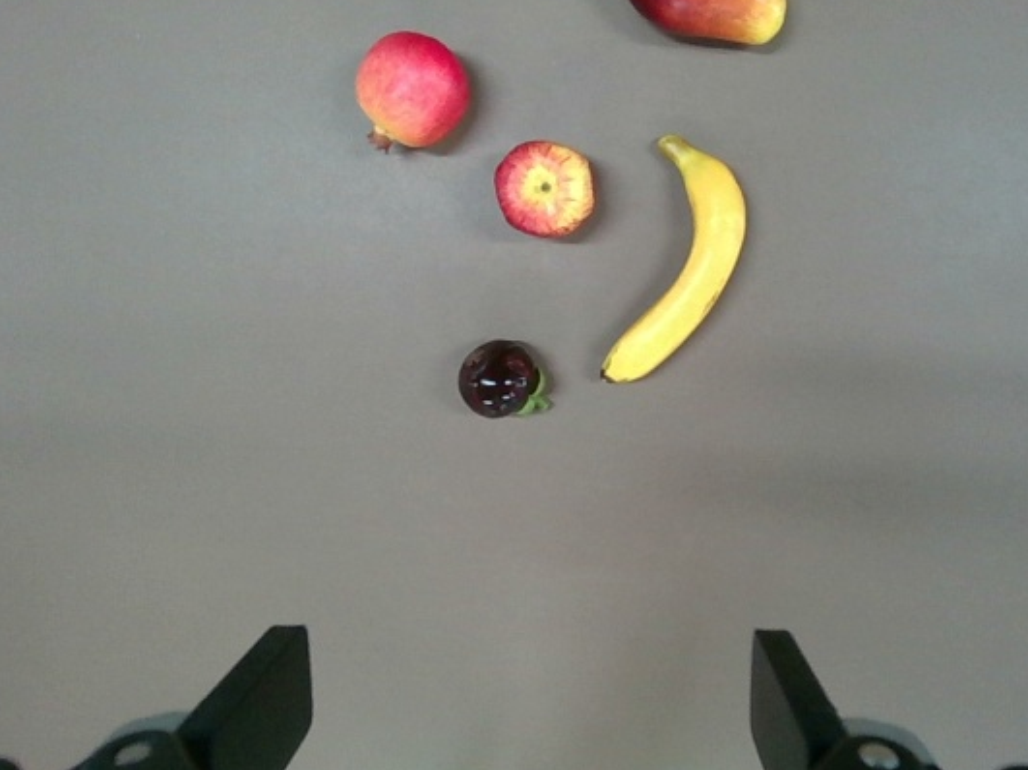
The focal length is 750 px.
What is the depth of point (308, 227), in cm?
60.8
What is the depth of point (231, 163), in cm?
60.4
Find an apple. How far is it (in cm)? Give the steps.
Position in the image: (543, 178)
Opposite edges: (496, 188), (593, 188)
Size in pixels = 593 − 496 = 97 px
Real size ≈ 6.8 cm
Depth = focal length × real size ÷ size in pixels = 750 × 6.8 ÷ 97 = 52.6 cm
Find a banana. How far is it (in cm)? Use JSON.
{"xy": [655, 337], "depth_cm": 56.4}
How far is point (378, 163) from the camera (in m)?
0.59
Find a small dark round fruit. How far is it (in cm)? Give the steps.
Position in the image: (500, 376)
Opposite edges: (458, 382), (543, 374)
Size in pixels = √((543 − 458)² + (382 − 374)²) = 85 px
Real size ≈ 6.5 cm
Depth = focal length × real size ÷ size in pixels = 750 × 6.5 ÷ 85 = 57.4 cm
